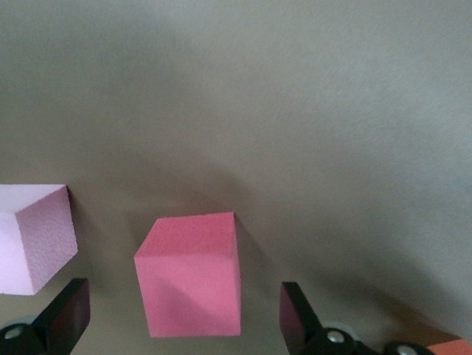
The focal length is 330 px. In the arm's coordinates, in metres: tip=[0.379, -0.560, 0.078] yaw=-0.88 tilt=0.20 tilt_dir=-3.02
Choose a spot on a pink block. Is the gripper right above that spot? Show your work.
Pink block: pixel (6, 238)
Spot straight below the gripper: (192, 272)
Gap right in the image ≈ -0.117 m
Gap up in the image ≈ 0.015 m
Image right, in the arm's axes = (cos(yaw), sin(yaw)) = (cos(-0.88), sin(-0.88)) = (0.637, -0.771)
Image up, in the arm's axes = (-sin(yaw), cos(yaw)) = (0.771, 0.637)
Move = gap right * image right + gap up * image up = -0.117 * (0.637, -0.771) + 0.015 * (0.771, 0.637) = (-0.063, 0.100) m
New position = tip + move = (0.379, -0.560) + (-0.063, 0.100) = (0.316, -0.460) m
Length of the move = sqrt((-0.063)^2 + 0.100^2) = 0.118 m
Lined up (within 0.02 m)? 0.118 >= 0.02, so no
